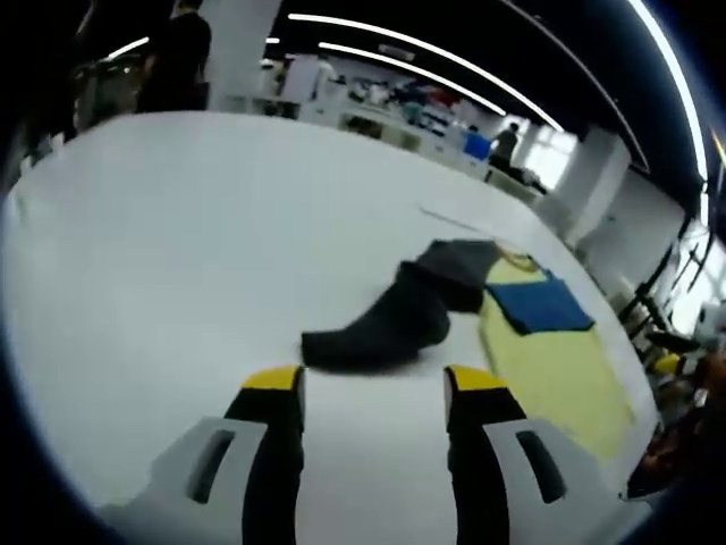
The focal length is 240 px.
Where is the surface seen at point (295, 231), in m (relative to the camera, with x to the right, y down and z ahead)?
(-0.088, -0.042, 0.267)

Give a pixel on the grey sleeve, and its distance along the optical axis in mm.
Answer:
(386, 324), 182 mm

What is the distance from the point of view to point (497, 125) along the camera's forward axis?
4858 mm

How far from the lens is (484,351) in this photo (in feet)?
0.702

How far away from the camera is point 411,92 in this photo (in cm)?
474.0

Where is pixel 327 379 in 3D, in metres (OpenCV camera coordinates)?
(-0.030, 0.077, 0.151)

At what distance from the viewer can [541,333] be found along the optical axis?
26.5cm

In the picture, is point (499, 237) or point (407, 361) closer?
point (407, 361)

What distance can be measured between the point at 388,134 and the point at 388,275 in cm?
457.4

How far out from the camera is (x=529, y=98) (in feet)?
11.406

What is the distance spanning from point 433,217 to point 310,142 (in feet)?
1.392

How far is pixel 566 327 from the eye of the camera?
0.289 meters

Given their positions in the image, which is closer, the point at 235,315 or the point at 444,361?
the point at 235,315

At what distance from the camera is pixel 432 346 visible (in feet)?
0.658

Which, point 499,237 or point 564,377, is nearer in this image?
point 564,377

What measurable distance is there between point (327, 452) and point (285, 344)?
0.268ft

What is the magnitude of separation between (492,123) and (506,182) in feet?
11.520

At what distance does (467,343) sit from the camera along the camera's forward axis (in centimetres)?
21.6
